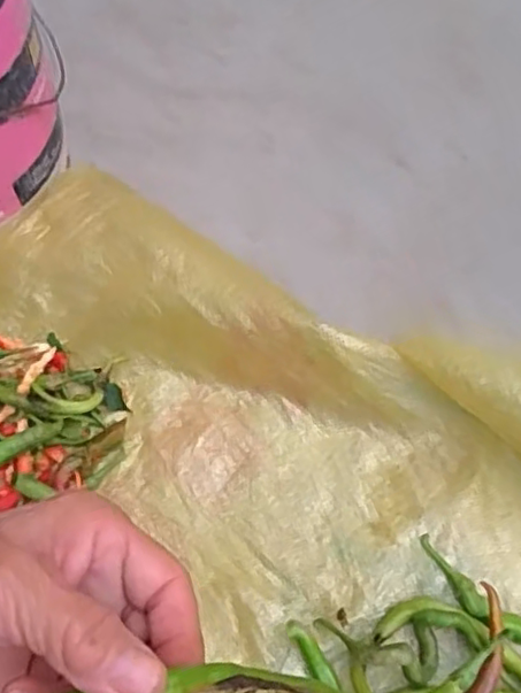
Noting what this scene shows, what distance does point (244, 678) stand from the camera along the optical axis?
234 mm

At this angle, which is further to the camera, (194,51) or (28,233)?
(194,51)

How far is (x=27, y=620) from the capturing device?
0.23 metres

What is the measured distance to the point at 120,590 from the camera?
0.876 ft

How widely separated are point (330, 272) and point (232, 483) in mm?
227

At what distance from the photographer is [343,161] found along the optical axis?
72.6cm

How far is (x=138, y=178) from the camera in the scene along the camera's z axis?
0.75 meters

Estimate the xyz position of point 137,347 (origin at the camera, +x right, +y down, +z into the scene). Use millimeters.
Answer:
(-109, 1, 635)

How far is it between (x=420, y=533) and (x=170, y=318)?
271 millimetres

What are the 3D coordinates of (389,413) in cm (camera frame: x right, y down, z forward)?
(10.8, 5.5, 59.7)

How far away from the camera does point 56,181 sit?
690mm

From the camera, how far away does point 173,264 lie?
0.61 meters

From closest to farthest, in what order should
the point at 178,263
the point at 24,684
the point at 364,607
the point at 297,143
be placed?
the point at 24,684, the point at 364,607, the point at 178,263, the point at 297,143

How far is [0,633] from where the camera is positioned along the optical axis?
0.23 m

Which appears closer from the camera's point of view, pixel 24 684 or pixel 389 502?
pixel 24 684

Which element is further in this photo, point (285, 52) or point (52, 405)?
point (285, 52)

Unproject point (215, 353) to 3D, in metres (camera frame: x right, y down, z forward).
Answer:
(-0.038, 0.006, 0.613)

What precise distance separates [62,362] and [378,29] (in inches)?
19.04

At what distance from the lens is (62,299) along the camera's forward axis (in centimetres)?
64.6

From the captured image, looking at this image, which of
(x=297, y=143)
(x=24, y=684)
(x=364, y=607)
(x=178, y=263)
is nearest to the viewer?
(x=24, y=684)

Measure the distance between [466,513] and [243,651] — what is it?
0.673 feet

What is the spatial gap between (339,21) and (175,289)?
38.2cm

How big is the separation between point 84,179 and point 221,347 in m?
0.21
